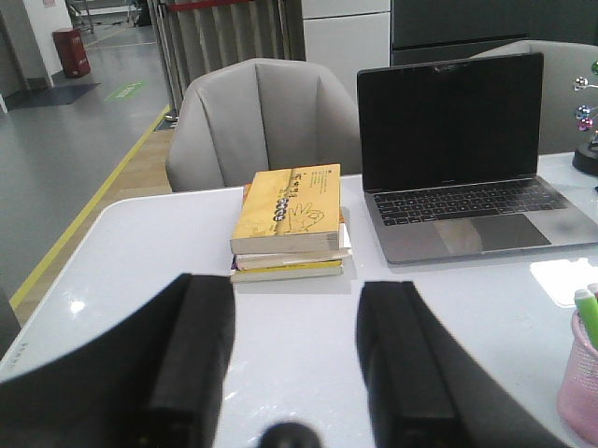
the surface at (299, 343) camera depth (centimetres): 51.9
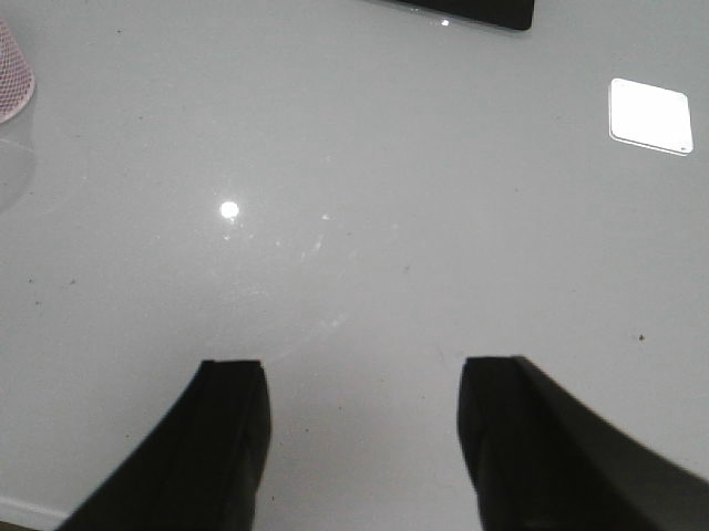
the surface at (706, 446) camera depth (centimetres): 31.2
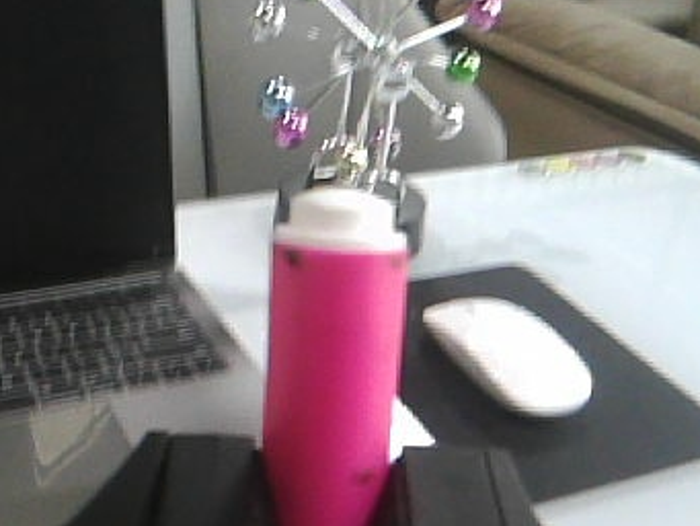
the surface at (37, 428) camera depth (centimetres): 47.1
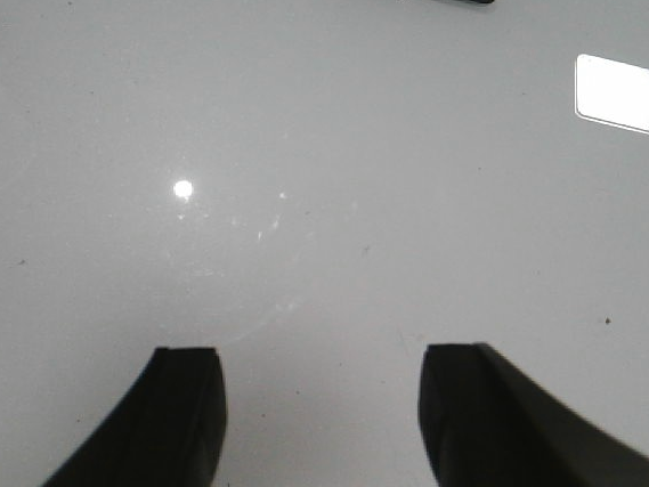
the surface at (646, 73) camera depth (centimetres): 45.7
